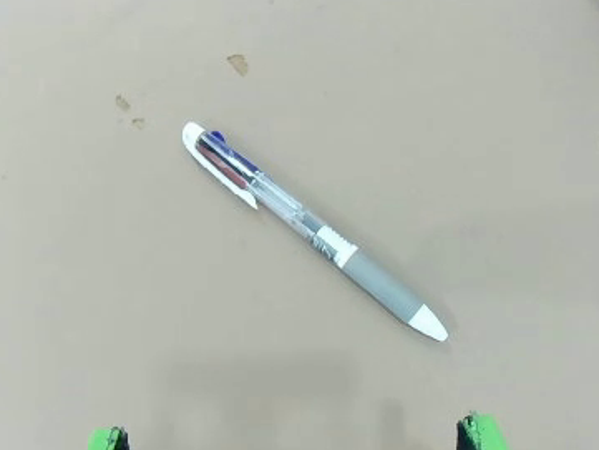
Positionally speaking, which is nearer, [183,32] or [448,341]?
[448,341]

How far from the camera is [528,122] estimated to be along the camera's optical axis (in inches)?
9.91

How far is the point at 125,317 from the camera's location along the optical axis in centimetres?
25.3

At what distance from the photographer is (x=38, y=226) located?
0.870ft

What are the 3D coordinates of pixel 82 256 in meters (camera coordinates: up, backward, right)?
(-0.013, -0.260, -0.098)

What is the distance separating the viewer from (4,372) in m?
0.254

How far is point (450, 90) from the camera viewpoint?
0.258 metres

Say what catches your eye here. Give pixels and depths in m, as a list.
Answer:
- silver-white pen [316, 233]: 0.244 m

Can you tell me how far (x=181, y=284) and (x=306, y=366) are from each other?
0.208 feet

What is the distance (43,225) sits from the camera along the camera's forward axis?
265 millimetres

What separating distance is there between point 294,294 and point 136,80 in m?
0.126

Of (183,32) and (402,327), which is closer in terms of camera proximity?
(402,327)

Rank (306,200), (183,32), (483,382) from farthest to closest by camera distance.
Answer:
1. (183,32)
2. (306,200)
3. (483,382)

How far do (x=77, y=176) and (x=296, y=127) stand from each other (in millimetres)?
104

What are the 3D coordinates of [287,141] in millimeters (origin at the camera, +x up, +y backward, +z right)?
(36, -260, -5)

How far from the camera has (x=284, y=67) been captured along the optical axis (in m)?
0.267

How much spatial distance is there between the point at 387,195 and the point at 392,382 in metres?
0.078

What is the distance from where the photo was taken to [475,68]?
25.9 centimetres
